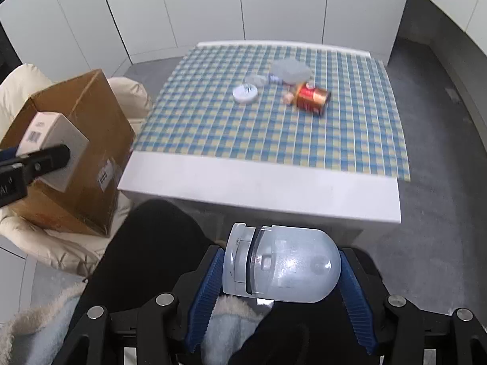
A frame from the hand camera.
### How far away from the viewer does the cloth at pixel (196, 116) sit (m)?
0.500

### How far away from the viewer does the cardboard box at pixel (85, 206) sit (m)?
0.350

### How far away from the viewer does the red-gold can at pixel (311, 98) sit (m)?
0.455

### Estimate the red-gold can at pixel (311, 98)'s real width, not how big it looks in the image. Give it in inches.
2.7

